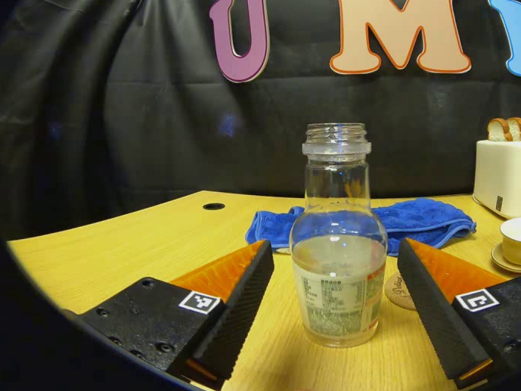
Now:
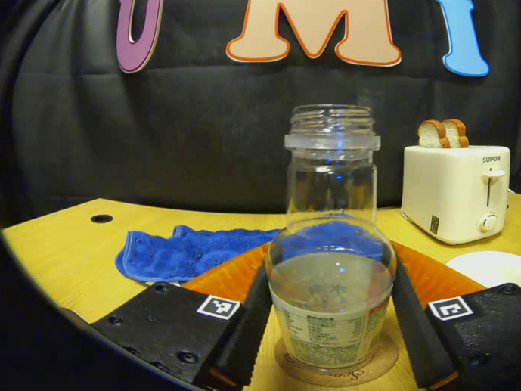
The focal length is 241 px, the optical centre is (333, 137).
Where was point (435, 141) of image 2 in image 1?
[501, 135]
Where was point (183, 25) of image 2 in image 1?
[284, 41]
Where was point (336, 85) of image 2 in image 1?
[419, 90]
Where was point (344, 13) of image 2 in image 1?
[420, 28]
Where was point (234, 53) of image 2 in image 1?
[336, 67]
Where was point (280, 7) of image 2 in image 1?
[368, 26]
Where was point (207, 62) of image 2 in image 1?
[311, 73]
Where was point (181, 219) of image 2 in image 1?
[291, 203]
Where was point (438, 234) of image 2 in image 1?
[501, 211]
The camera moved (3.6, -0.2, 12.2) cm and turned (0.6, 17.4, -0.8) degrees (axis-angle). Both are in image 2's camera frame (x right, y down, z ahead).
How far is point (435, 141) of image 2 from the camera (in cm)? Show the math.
Same point in image 1: (501, 135)
Lens distortion: too large to triangulate
Depth by eye ≈ 40.4 cm
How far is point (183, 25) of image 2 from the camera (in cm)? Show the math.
Same point in image 1: (284, 41)
Lens distortion: too large to triangulate
Depth by eye ≈ 40.8 cm
